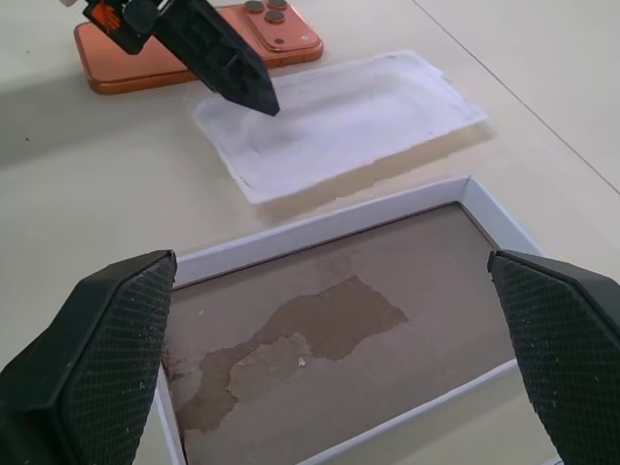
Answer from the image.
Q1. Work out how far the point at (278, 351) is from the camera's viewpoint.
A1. About 21.7cm.

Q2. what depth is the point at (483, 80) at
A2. Roughly 38.0cm from the viewpoint.

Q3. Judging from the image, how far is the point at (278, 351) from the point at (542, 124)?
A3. ~27.3cm

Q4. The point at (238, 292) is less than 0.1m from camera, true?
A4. Nope.

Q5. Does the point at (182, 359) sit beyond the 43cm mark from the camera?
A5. Nope.

